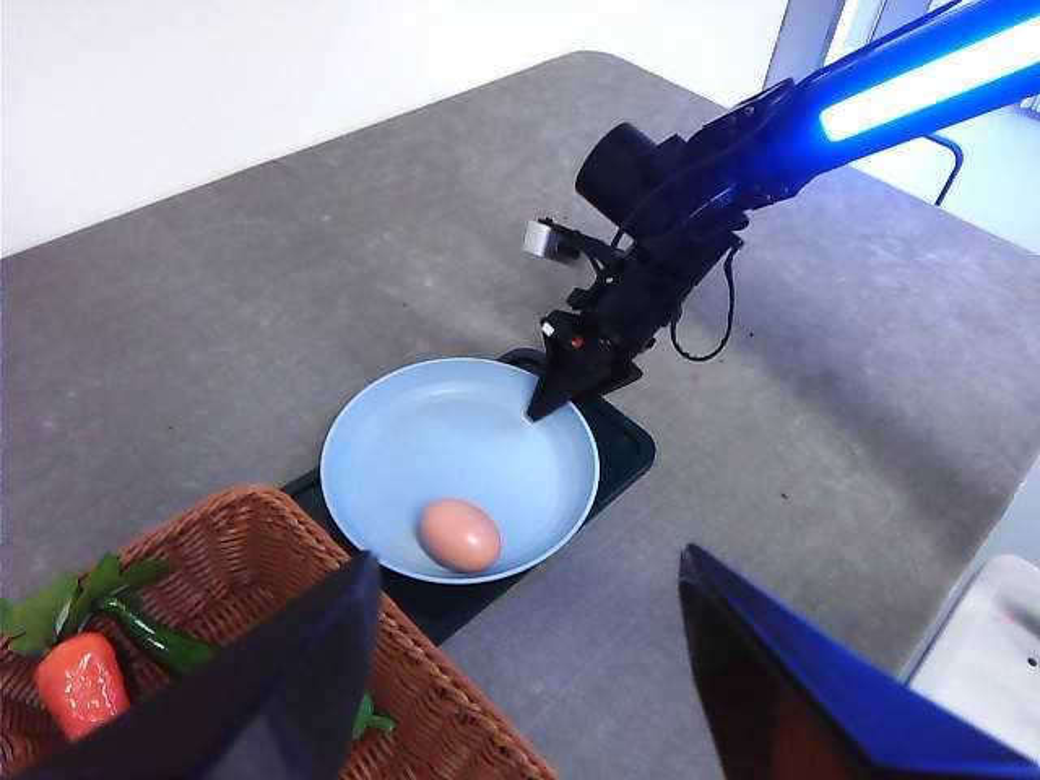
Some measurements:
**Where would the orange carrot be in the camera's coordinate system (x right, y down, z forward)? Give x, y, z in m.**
(-0.234, 0.151, 0.378)

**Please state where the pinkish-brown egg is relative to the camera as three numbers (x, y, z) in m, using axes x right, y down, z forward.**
(-0.055, 0.097, 0.493)

